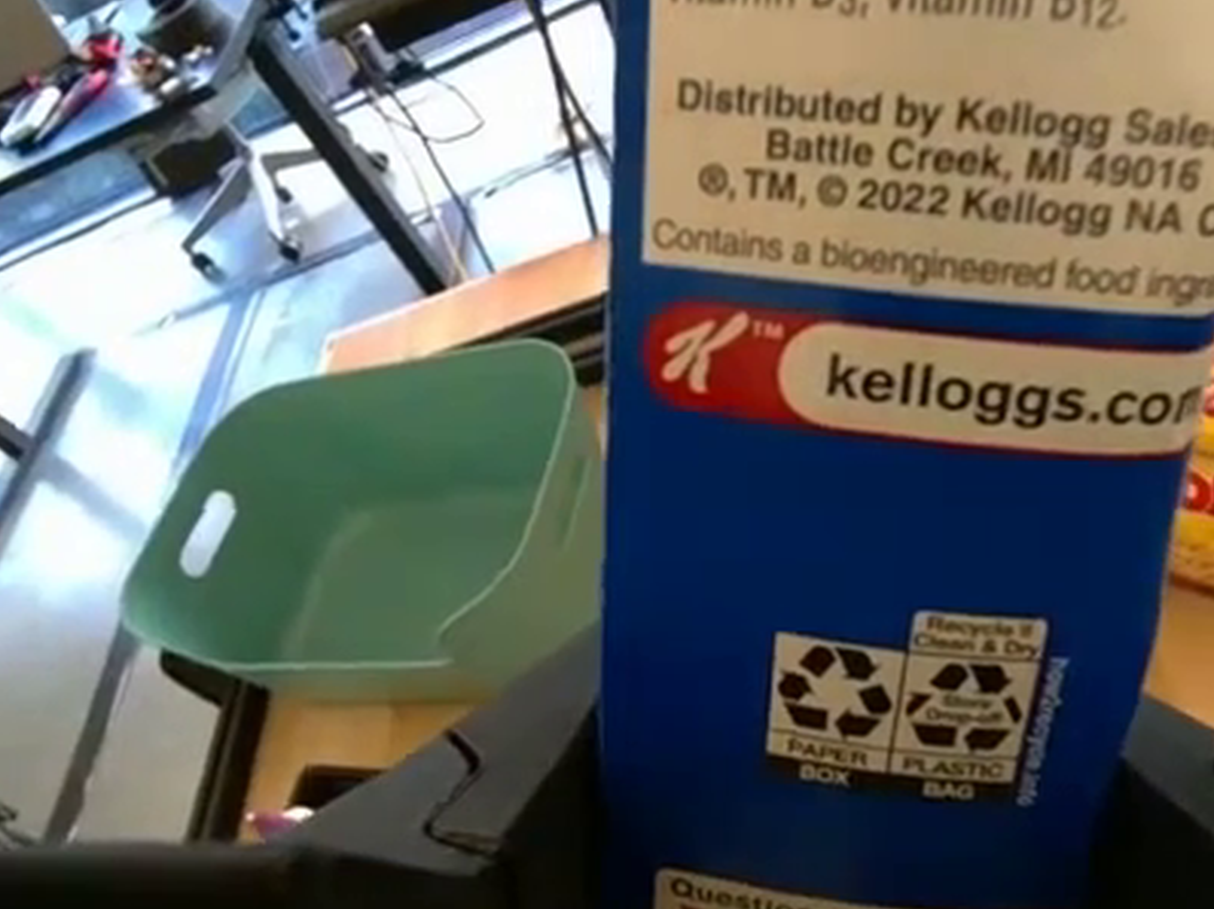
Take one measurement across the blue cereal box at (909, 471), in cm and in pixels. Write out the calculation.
Physical span ~ 3.7 cm
Opposite edges: (609, 466), (1182, 476)
Apparent span = sqrt((1182 - 609)**2 + (476 - 466)**2) = 573 px
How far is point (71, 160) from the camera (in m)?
1.742
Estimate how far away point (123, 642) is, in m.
2.138
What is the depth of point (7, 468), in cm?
278.1
